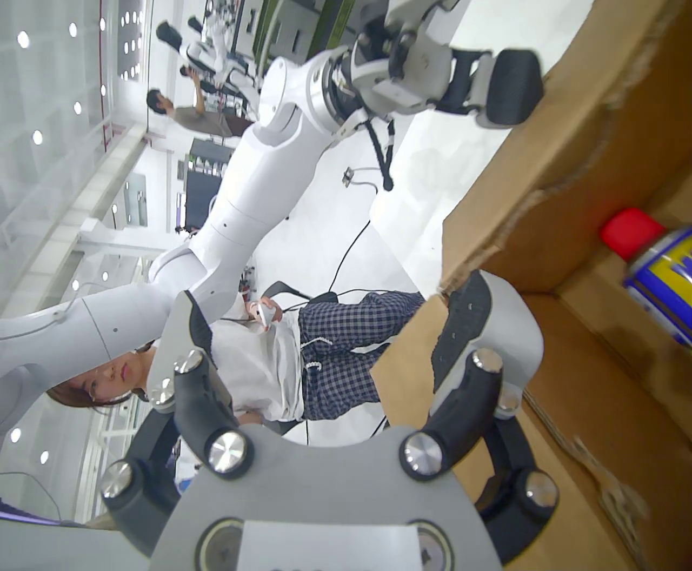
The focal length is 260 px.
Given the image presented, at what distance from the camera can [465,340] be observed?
82 mm

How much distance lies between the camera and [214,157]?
175.31 inches

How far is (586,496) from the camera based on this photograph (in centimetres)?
10.2

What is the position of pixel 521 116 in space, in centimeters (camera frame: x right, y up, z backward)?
(13.8, 11.8, -18.4)

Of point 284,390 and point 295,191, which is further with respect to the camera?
point 284,390

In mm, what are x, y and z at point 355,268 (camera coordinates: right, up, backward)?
(96, 27, -1595)

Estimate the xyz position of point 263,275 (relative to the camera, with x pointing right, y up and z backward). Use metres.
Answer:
(-1.026, -0.036, -3.480)

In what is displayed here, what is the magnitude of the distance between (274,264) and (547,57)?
301.6cm

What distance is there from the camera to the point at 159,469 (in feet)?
0.215

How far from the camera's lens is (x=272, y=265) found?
10.270 feet

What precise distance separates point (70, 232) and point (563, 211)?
6365 mm

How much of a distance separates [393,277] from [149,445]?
1.273m

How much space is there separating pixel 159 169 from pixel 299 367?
6103 mm

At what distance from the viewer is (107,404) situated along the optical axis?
672 millimetres

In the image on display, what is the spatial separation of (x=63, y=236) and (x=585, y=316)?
6398 millimetres

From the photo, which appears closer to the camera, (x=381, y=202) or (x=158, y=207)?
(x=381, y=202)

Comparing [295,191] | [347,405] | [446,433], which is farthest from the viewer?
[347,405]

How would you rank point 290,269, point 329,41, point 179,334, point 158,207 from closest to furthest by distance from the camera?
point 179,334
point 329,41
point 290,269
point 158,207

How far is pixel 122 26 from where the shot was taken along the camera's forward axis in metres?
4.139

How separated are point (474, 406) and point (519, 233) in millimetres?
134

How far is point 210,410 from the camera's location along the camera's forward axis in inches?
2.64

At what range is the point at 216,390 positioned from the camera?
0.077 metres

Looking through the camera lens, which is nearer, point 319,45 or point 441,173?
point 441,173
